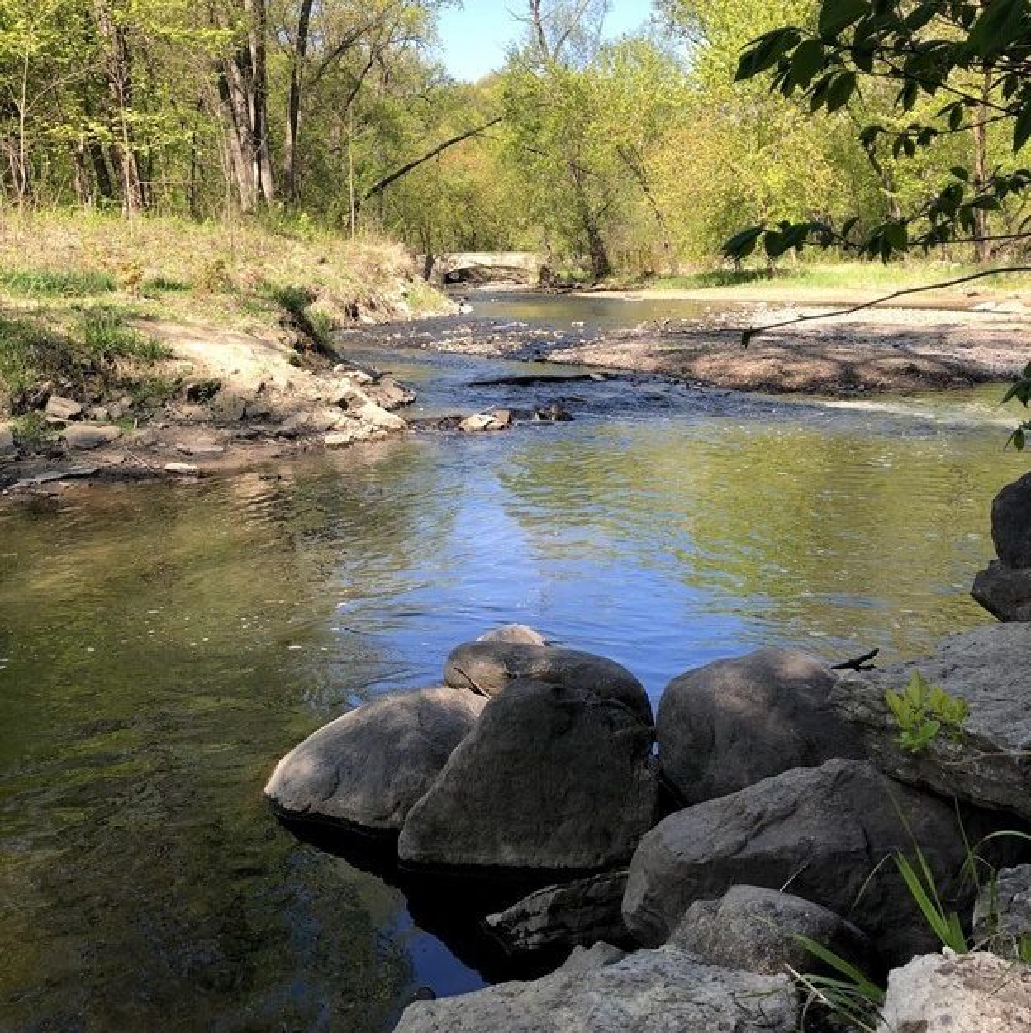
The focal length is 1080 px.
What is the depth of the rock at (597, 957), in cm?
367.8
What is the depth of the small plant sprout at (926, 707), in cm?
245.7
